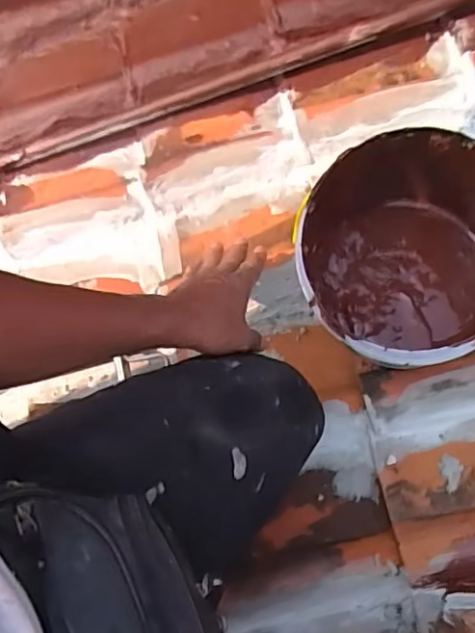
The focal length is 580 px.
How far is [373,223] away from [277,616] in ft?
1.509

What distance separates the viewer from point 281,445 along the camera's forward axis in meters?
0.526

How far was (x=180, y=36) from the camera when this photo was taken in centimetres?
102.5

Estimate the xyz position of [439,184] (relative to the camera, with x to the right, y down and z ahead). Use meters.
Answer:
(0.216, -0.135, 0.614)

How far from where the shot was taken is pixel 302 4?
87.7cm

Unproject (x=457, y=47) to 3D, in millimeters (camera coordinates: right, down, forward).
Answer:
(301, -356, 814)

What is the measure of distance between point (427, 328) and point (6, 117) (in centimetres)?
75.4

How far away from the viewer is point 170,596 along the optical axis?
30.5 centimetres

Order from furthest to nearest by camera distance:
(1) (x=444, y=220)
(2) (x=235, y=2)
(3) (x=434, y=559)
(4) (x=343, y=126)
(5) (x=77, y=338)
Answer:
(2) (x=235, y=2), (4) (x=343, y=126), (1) (x=444, y=220), (3) (x=434, y=559), (5) (x=77, y=338)

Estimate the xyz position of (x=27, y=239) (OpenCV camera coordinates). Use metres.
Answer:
(-0.298, -0.102, 0.911)

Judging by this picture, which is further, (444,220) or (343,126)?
(343,126)

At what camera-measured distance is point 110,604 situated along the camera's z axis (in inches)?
11.16

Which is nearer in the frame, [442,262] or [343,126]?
[442,262]

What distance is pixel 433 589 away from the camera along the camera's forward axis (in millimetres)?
566

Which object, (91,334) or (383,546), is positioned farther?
(383,546)

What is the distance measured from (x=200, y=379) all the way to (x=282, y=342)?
0.230m

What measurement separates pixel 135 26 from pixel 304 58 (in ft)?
1.094

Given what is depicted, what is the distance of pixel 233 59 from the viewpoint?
2.960ft

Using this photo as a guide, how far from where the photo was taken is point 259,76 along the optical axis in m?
0.884

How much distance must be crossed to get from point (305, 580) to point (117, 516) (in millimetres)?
345

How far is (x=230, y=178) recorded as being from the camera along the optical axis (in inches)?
33.13

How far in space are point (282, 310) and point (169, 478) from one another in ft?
1.143

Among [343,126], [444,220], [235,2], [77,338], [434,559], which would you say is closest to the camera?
[77,338]
